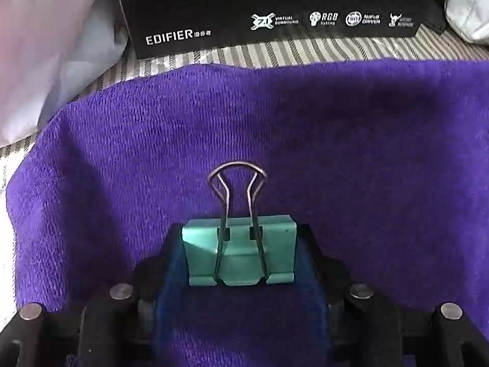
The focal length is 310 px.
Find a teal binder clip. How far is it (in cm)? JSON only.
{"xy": [226, 250], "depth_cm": 10.9}
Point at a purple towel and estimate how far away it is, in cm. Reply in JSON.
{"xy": [381, 154], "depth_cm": 14.5}
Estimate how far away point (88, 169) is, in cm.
12.1
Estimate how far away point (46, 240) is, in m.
0.09
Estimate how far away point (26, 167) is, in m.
0.11
